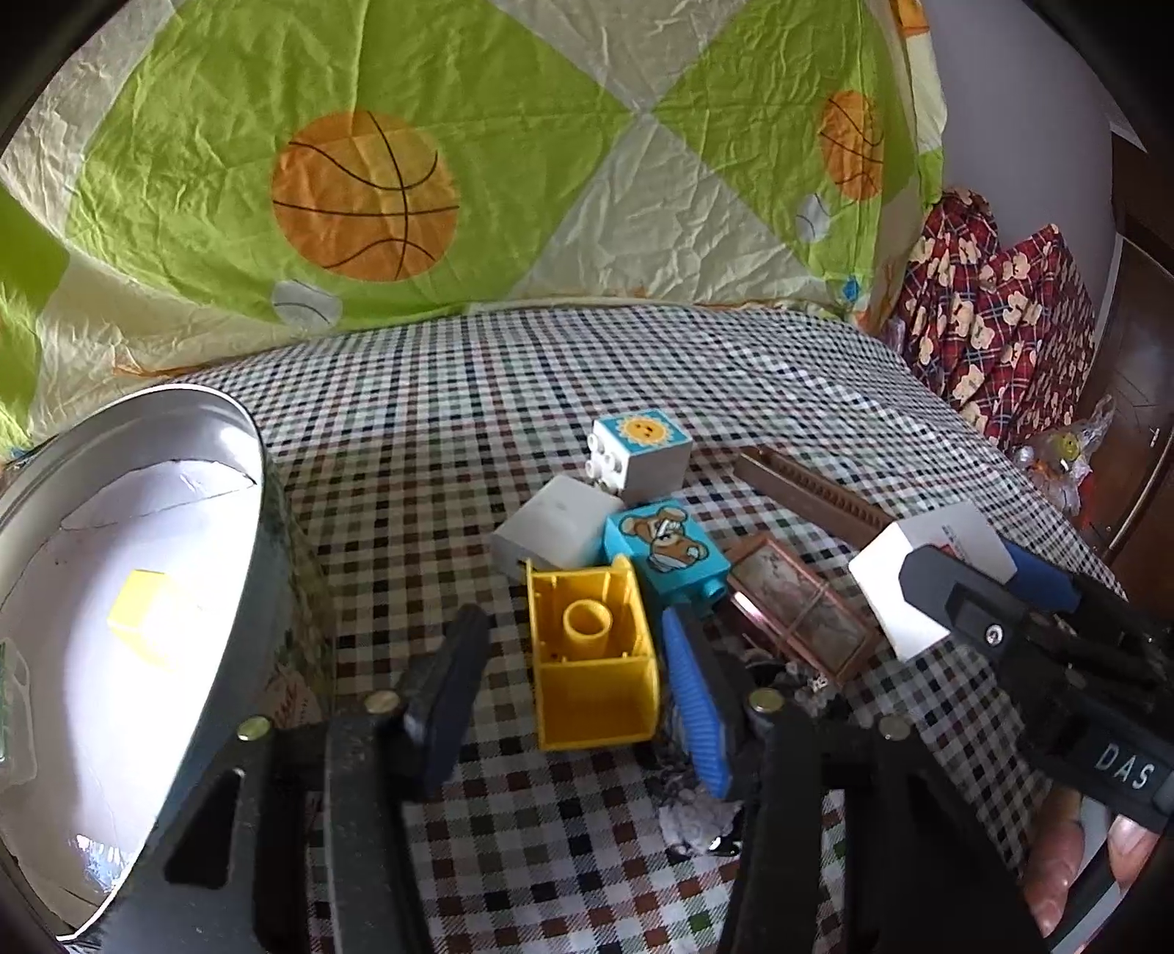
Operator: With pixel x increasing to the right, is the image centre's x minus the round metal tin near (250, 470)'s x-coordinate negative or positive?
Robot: positive
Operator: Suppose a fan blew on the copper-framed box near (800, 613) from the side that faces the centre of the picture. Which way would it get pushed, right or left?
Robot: right
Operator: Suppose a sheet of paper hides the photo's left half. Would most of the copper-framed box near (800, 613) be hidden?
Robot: no
